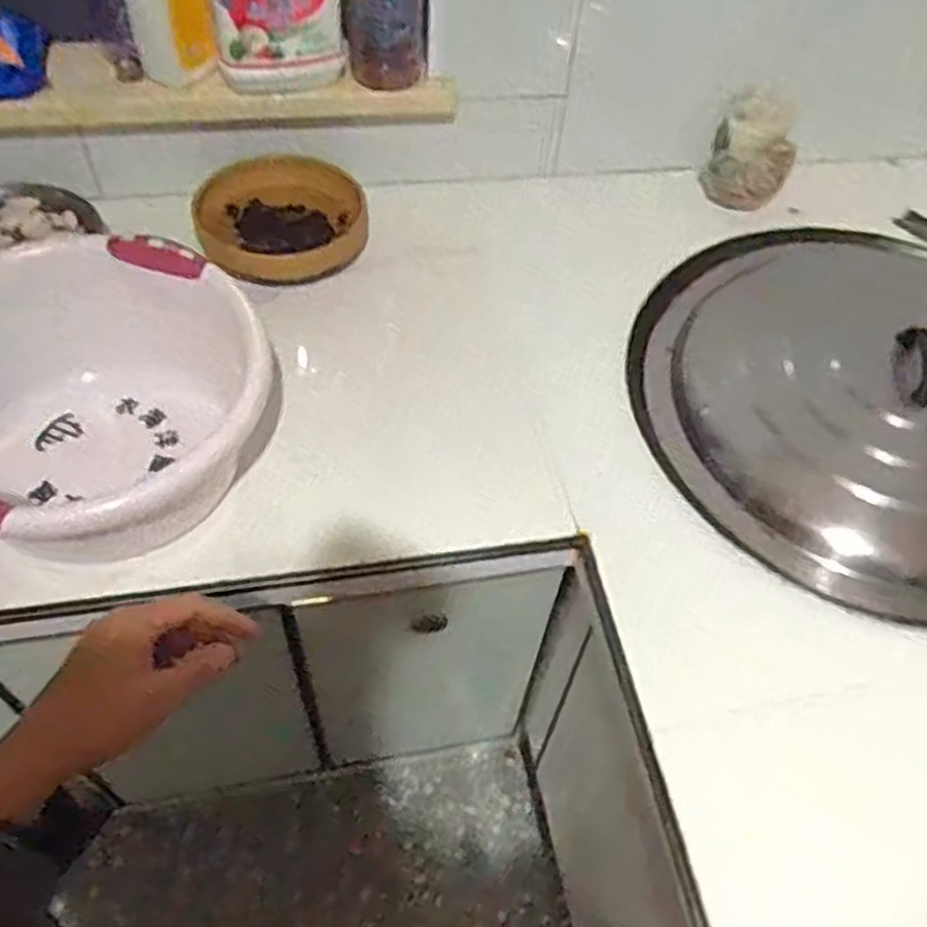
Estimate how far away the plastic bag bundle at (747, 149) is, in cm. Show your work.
Opposite edges: (774, 91), (729, 209)
Real span ≈ 17.3 cm
Apparent span = sqrt((774 - 729)^2 + (209 - 91)^2) = 126 px
Focal length ≈ 830 px
Depth = focal length * real span / apparent span = 830 * 17.3 / 126 = 114.0 cm
